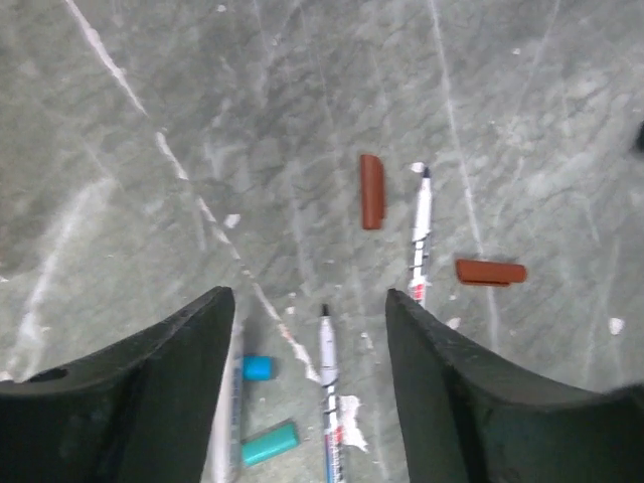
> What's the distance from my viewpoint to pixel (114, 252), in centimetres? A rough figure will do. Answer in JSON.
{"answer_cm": 24}
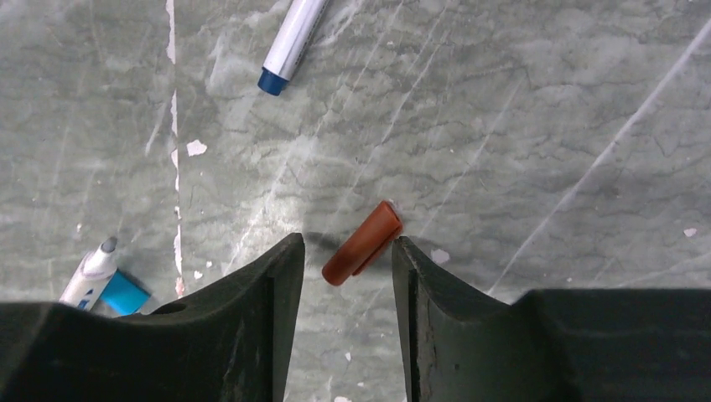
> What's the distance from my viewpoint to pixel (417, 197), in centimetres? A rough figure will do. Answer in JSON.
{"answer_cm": 15}
